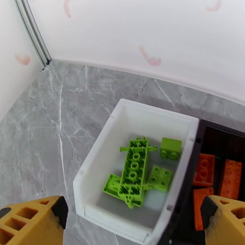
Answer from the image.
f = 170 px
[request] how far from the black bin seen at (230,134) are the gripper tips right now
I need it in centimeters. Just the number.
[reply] 18
